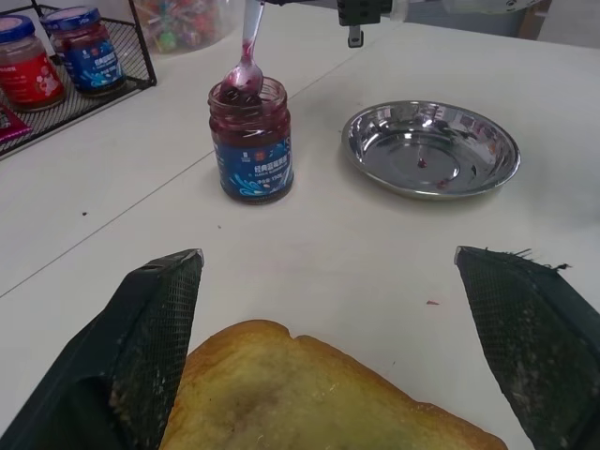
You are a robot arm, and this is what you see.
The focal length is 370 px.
From where the picture was taken, the spot at pixel (x=322, y=234) is about 264 mm away.
From where the picture was taken, the spot at pixel (x=57, y=36) is about 387 mm away.
From where the picture was taken, the spot at pixel (x=396, y=369) is about 191 mm away.
From where the picture was taken, the spot at pixel (x=85, y=259) is about 255 mm away.
From where the picture was taken, the spot at pixel (x=135, y=290) is about 72 mm away.
